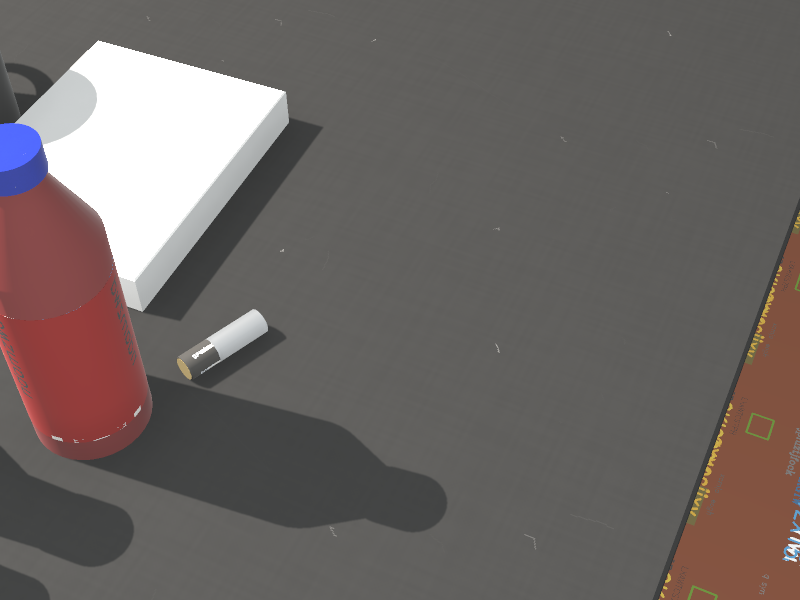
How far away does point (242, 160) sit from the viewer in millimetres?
708

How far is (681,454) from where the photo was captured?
0.58 metres

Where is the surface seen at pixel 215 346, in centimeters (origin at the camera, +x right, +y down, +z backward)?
(-9.7, 2.4, -61.4)

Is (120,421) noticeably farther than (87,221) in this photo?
Yes

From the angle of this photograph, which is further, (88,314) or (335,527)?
(335,527)

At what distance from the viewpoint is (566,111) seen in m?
0.76

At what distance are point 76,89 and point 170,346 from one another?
0.679 feet

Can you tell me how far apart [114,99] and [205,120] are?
2.48 inches

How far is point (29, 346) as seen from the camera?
1.701ft

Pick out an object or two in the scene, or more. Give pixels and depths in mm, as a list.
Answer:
- bottle (64, 311): 506 mm
- battery (222, 344): 616 mm

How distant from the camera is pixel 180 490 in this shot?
1.874 ft

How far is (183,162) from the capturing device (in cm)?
69.3

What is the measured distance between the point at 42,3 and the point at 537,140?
37.9 cm

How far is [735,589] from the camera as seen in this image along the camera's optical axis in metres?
1.36

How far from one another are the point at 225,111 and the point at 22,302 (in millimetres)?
261

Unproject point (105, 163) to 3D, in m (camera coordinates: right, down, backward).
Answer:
(-0.174, -0.081, -0.693)

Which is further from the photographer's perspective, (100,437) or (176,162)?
(176,162)

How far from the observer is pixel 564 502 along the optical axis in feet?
1.85
